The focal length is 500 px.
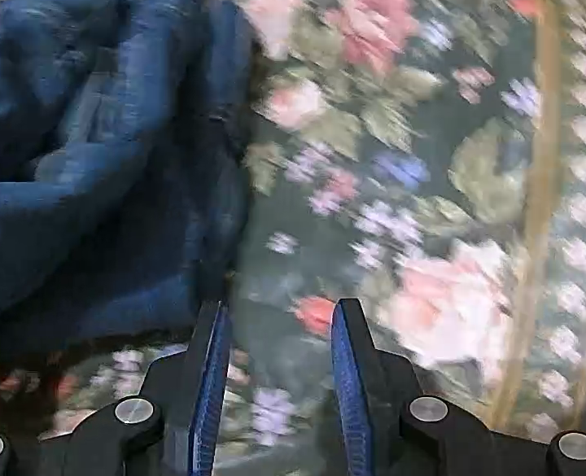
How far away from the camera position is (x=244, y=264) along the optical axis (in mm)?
240

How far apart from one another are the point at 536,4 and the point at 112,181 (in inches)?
8.94

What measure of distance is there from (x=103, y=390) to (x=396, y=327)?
147mm

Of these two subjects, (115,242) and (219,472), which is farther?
(115,242)

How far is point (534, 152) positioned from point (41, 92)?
230 millimetres

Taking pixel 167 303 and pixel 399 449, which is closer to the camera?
pixel 399 449

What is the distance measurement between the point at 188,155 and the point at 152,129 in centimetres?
3.6

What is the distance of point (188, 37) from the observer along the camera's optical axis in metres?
0.242

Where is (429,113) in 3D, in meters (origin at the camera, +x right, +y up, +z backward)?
(0.069, 0.061, -0.239)

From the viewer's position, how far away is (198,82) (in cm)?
25.0

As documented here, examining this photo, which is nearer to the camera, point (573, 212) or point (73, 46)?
point (573, 212)

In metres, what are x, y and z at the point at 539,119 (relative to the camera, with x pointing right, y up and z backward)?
(0.114, 0.052, -0.206)

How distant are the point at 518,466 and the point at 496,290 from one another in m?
0.138

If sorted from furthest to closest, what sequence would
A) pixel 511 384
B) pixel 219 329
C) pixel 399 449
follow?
pixel 511 384 > pixel 219 329 > pixel 399 449

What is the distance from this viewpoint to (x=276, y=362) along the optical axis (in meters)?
0.213

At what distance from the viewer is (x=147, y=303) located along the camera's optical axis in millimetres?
214

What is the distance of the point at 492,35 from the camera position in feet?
0.746

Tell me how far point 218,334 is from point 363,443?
0.041 m

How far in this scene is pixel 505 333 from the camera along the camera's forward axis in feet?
0.626

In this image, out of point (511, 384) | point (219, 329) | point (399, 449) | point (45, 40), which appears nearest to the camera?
point (399, 449)

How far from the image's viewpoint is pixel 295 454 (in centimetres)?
18.8

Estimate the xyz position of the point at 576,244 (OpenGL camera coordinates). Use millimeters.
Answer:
(119, -5, -186)

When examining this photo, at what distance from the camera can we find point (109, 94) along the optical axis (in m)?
0.209
